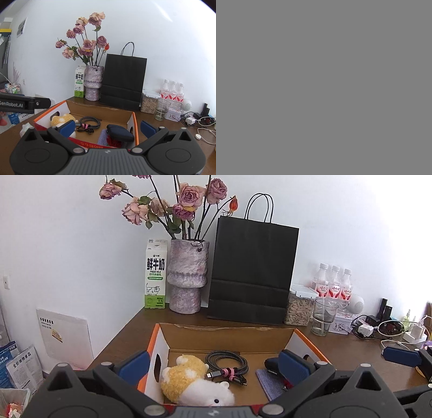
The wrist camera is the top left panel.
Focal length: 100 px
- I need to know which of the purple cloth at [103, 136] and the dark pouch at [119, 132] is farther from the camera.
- The purple cloth, by depth.
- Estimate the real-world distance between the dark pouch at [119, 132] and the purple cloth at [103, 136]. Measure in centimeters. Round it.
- It comes to 10 centimeters.
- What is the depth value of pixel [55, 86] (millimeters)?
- Depth: 936 millimeters.
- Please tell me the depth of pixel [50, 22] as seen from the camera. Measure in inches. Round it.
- It's roughly 30 inches from the lens.
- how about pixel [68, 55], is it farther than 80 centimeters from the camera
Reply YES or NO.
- NO
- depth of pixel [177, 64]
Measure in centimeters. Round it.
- It's 55 centimeters away.
